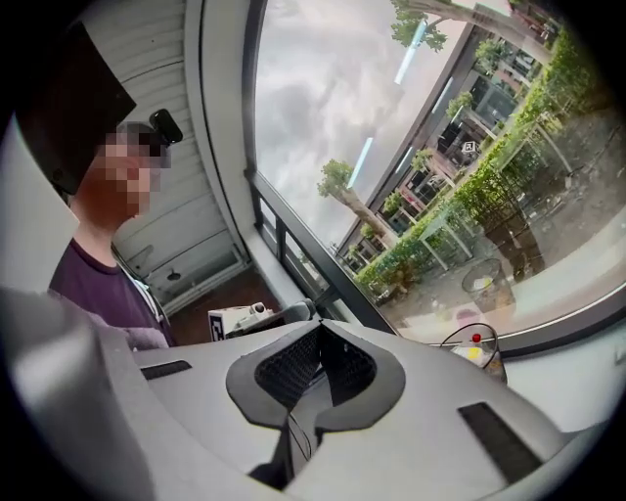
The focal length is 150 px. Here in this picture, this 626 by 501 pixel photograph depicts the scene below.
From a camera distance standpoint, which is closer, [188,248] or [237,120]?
[237,120]

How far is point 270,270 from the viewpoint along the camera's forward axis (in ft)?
5.608

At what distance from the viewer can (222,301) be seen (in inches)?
86.78

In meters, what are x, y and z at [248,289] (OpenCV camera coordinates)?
(-1.224, 0.709, 2.409)

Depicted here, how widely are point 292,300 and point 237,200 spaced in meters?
1.289

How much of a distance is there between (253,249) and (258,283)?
95.7cm

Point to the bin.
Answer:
(475,350)

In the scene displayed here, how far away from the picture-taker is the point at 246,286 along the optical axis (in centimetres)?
242.5

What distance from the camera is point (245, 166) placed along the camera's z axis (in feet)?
4.069

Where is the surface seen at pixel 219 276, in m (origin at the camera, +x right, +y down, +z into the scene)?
(-1.604, 0.447, 2.114)

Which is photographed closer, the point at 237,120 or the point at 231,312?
the point at 231,312

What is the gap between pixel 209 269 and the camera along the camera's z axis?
213.5cm

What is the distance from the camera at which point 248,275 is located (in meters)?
2.518

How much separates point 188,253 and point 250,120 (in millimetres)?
1855

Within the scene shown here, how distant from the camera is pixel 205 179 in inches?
48.48

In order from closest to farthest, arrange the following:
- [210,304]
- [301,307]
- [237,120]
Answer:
1. [301,307]
2. [237,120]
3. [210,304]

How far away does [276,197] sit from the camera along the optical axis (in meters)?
1.158

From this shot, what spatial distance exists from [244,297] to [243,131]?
93.34 inches
